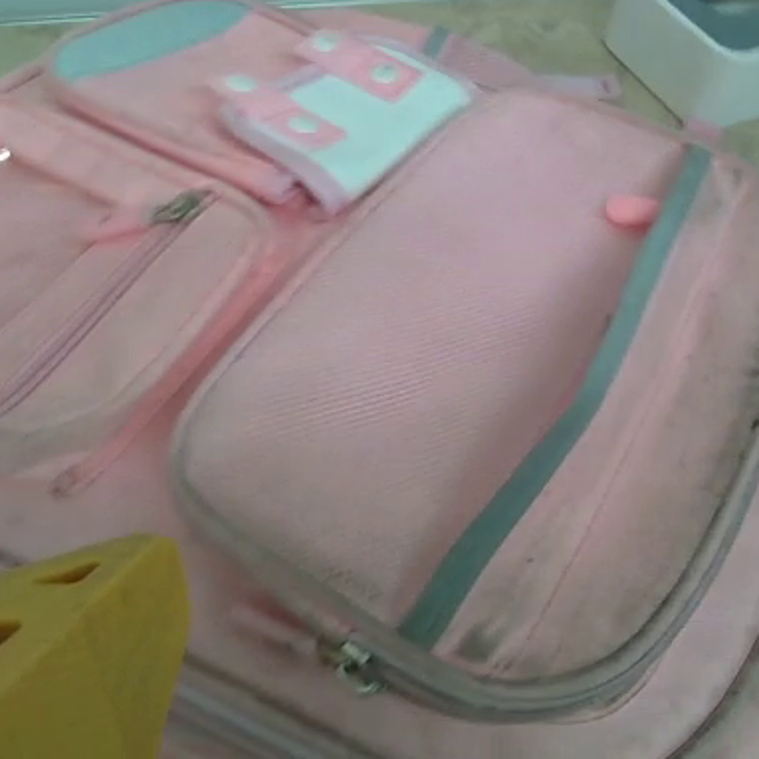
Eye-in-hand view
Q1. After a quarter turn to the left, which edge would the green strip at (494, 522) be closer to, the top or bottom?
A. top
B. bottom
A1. A

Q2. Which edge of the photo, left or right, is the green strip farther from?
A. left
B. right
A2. A

